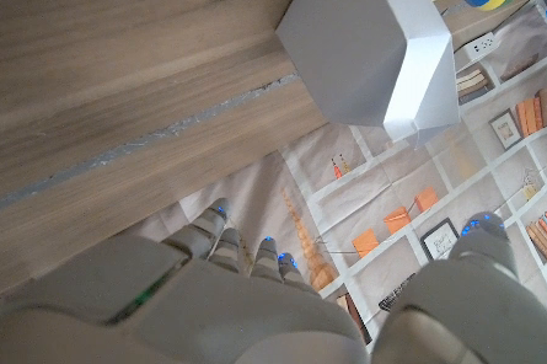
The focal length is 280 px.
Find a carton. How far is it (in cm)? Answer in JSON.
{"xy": [370, 52], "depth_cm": 16.8}
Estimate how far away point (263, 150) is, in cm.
50.6
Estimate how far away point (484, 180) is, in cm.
70.6
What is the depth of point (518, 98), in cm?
77.4
